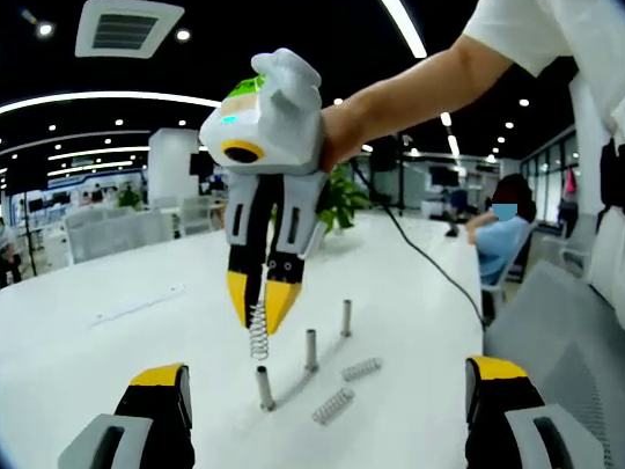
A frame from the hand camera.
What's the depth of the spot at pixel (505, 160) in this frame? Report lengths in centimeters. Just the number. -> 434.8
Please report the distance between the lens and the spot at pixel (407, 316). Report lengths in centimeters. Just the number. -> 39.4
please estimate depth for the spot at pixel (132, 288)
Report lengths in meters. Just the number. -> 0.479
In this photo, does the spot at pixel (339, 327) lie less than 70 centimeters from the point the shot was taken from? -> Yep
